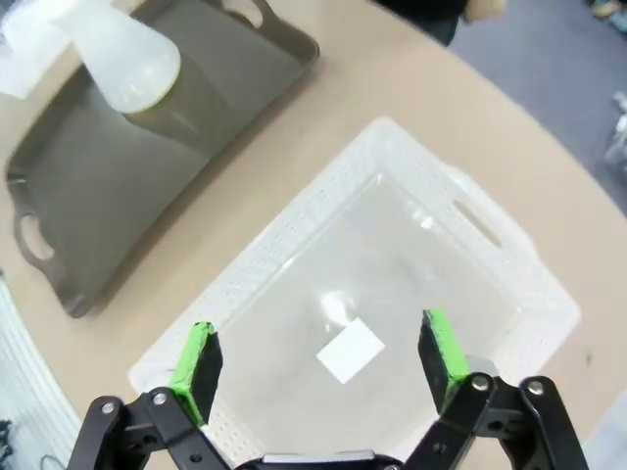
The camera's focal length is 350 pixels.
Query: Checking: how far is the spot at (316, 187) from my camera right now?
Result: 248 mm
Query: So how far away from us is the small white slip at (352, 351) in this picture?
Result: 300 mm
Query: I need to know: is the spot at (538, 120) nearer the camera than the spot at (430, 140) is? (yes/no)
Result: no
